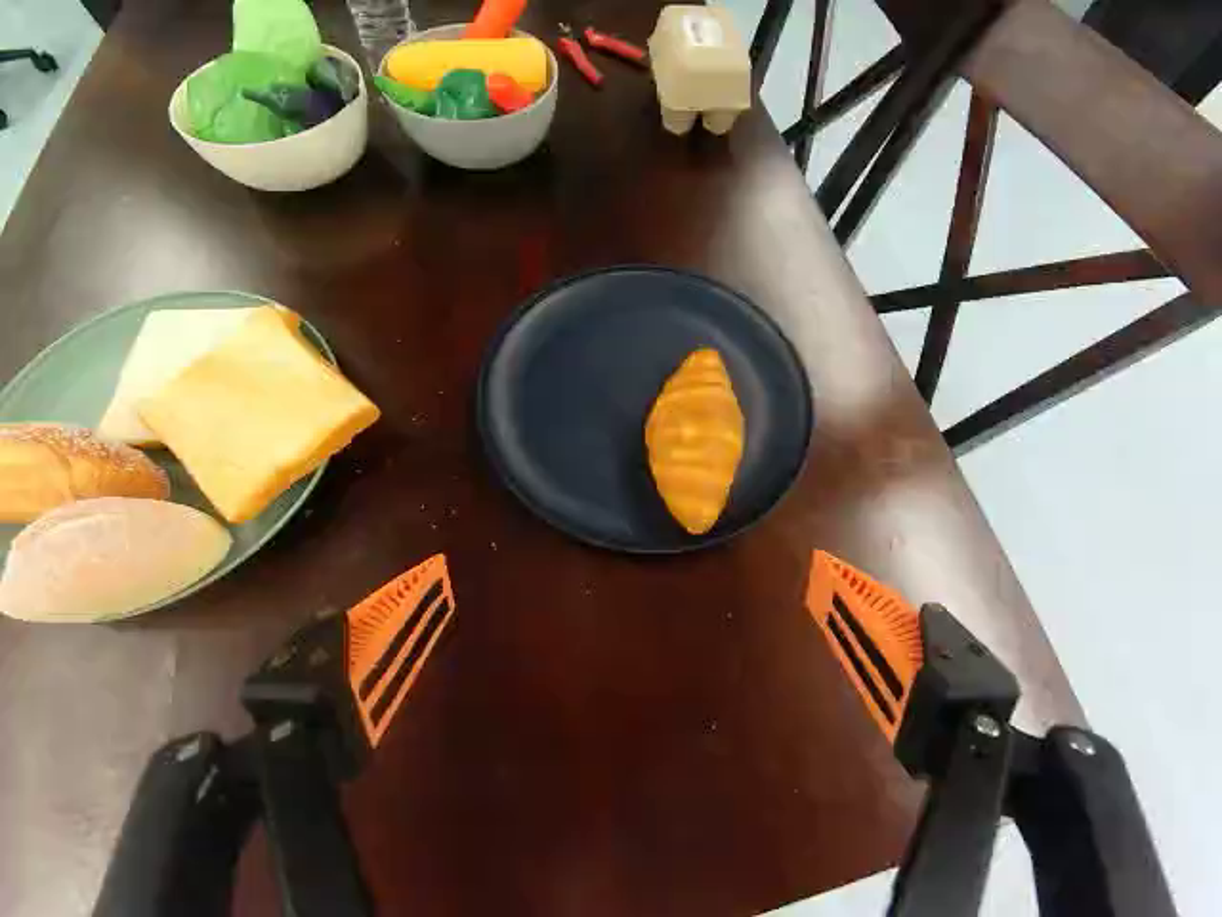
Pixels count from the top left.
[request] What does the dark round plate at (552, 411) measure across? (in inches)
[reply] 10.1 in
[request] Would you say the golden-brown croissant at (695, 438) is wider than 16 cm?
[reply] No
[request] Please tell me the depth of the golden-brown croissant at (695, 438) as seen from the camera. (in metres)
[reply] 0.304 m
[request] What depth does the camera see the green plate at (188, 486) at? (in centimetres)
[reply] 30.7 cm
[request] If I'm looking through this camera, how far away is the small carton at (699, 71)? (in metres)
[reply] 0.449 m
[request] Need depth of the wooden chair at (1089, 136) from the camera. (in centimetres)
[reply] 39.9 cm
